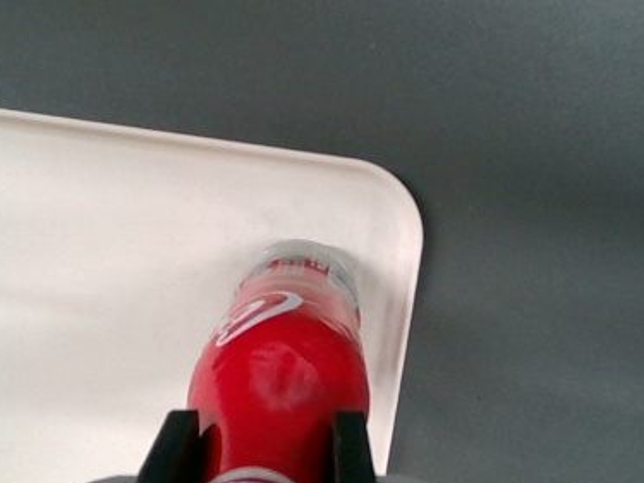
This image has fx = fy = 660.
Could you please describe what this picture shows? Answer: A red bottle with white markings is between dark gripper fingers above a white tray with a rounded corner, which rests on a dark grey surface.
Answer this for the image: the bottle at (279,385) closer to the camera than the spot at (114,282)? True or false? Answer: true
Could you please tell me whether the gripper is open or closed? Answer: Partly open, around a red bottle.
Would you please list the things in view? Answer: A red bottle, a white tray, dark gripper fingers and a dark grey surface.
